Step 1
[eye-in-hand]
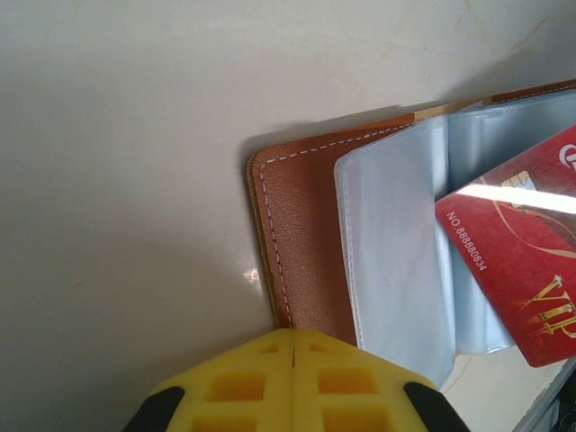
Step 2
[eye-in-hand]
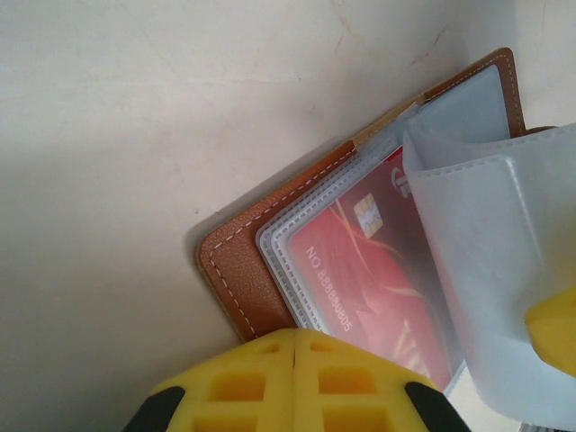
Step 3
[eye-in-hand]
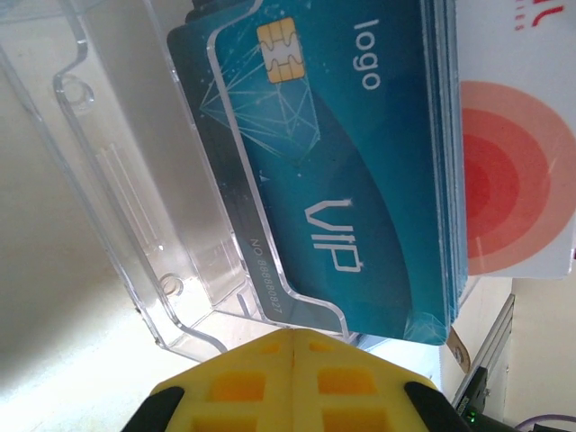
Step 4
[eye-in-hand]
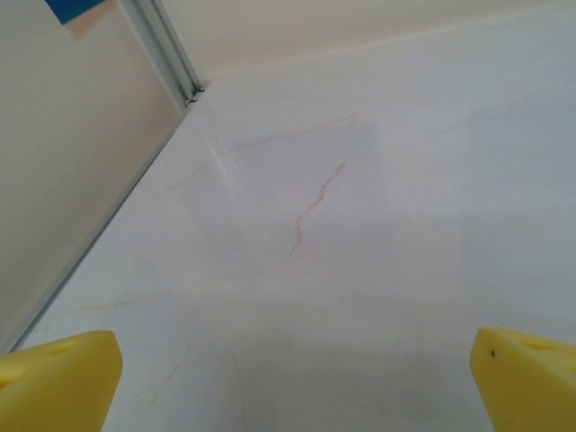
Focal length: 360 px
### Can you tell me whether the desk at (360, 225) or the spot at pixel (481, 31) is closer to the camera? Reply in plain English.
Of the two, the desk at (360, 225) and the spot at pixel (481, 31), the one nearest the camera is the desk at (360, 225).

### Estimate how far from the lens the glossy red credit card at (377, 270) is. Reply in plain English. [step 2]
Seen from the camera, the glossy red credit card at (377, 270) lies at a depth of 109 millimeters.

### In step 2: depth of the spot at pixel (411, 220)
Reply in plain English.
The z-distance from the camera to the spot at pixel (411, 220) is 119 millimeters.

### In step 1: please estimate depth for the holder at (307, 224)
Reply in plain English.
The holder at (307, 224) appears at a camera distance of 89 millimeters.

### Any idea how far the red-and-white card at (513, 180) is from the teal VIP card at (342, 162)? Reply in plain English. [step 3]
From the red-and-white card at (513, 180) to the teal VIP card at (342, 162) it is 42 millimeters.

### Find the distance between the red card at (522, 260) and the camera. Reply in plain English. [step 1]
From where the picture was taken, the red card at (522, 260) is about 112 millimeters away.

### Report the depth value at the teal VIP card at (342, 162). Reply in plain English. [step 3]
The distance from the camera to the teal VIP card at (342, 162) is 76 millimeters.

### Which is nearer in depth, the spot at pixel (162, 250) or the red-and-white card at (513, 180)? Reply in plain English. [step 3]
Weighing the spot at pixel (162, 250) against the red-and-white card at (513, 180) for camera distance, the nearer is the red-and-white card at (513, 180).

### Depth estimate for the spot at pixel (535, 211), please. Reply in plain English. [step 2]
The estimated depth of the spot at pixel (535, 211) from the camera is 79 millimeters.

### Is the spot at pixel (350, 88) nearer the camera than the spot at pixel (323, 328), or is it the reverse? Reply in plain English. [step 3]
Depth-wise, of the spot at pixel (350, 88) and the spot at pixel (323, 328), the nearer is the spot at pixel (350, 88).

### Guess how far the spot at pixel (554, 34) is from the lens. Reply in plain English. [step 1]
The distance from the camera to the spot at pixel (554, 34) is 163 millimeters.

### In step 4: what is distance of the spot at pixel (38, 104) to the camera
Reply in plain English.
Seen from the camera, the spot at pixel (38, 104) lies at a depth of 335 millimeters.

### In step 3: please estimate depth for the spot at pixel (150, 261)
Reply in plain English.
The spot at pixel (150, 261) lies at roughly 109 millimeters from the camera.

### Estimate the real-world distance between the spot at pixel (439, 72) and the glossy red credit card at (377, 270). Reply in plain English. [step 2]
The spot at pixel (439, 72) and the glossy red credit card at (377, 270) sit about 83 millimeters from each other.

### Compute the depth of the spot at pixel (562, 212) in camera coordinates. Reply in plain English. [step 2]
From the look of it, the spot at pixel (562, 212) is 78 millimeters from the camera.

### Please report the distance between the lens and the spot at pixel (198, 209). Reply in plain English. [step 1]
The depth at the spot at pixel (198, 209) is 76 millimeters.

